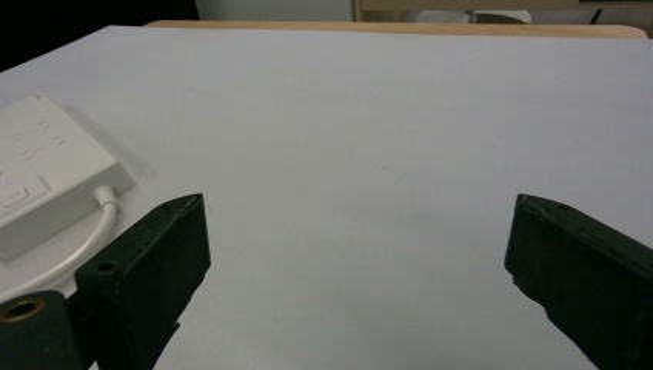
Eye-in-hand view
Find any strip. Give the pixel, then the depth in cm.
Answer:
column 39, row 178, 23.0 cm
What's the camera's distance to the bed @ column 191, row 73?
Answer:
not in view
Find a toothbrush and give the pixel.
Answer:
not in the image
